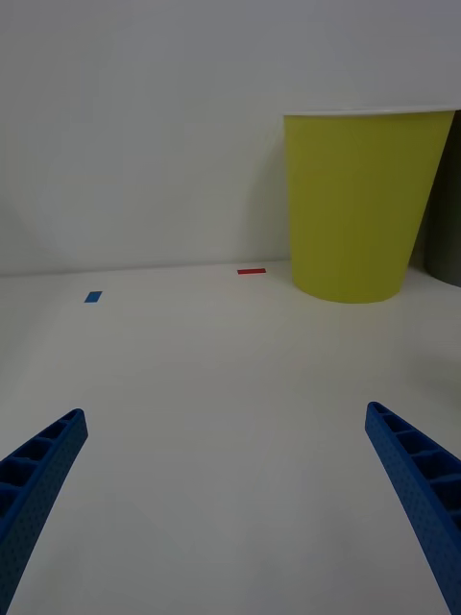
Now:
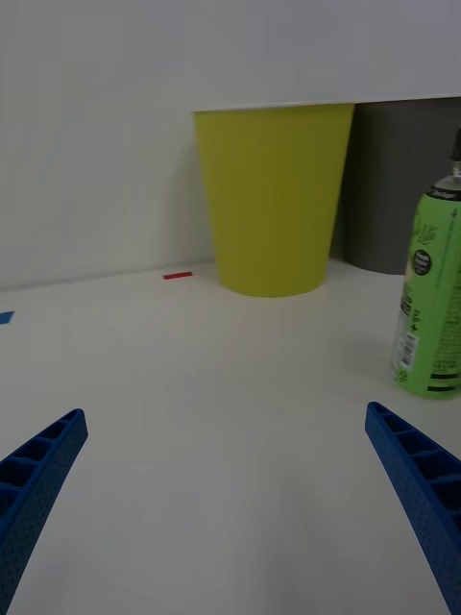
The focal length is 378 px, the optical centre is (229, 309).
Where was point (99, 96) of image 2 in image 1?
[195, 97]
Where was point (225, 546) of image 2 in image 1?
[275, 536]
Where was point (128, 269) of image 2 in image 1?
[205, 261]
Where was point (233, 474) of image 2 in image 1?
[289, 471]
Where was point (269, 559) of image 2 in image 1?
[315, 556]
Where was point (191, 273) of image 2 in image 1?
[265, 270]
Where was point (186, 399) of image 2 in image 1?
[250, 394]
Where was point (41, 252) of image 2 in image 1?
[130, 239]
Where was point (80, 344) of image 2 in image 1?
[157, 329]
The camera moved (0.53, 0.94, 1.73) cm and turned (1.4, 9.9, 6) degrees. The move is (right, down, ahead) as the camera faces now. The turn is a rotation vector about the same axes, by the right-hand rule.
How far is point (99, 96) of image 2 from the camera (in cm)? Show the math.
In image 1: (195, 97)
Lens distortion: small
Corrected for the turn = (195, 97) rotated by (-1.4, -9.9, -6) degrees = (106, 110)
Disparity in y = 110 - 96 = 14 px
Pixels from centre = 110 - 309 = -199 px
Depth = (focal length × move down - pixels from centre × move ahead) / disparity = (378 × 0.94 - (-199) × 1.73) / 14 = (355.32 - (-344.27)) / 14 = 699.59 / 14 = 50.0 cm
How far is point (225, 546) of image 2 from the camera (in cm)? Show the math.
In image 1: (275, 536)
Lens distortion: small
Corrected for the turn = (275, 536) rotated by (-1.4, -9.9, -6) degrees = (234, 543)
Disparity in x = 234 - 225 = 9 px, too small to triangulate
Estimated depth ≈ 20.7 cm
